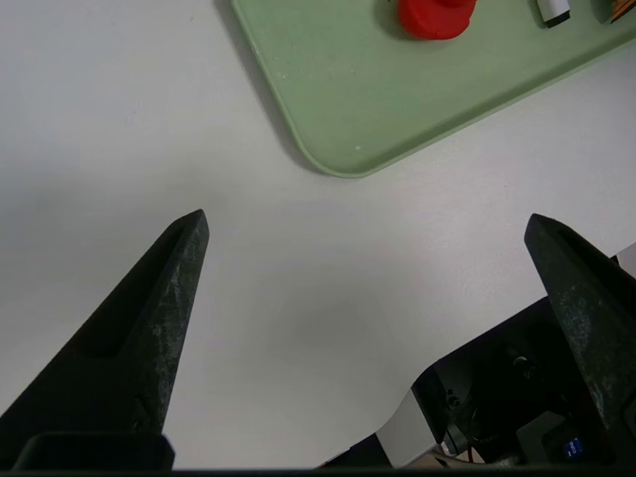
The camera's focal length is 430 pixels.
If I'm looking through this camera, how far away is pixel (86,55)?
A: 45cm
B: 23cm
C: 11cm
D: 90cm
B: 23cm
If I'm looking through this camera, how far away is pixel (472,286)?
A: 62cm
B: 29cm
B: 29cm
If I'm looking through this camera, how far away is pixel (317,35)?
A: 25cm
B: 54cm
A: 25cm
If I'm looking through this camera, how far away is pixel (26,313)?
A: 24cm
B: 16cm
A: 24cm
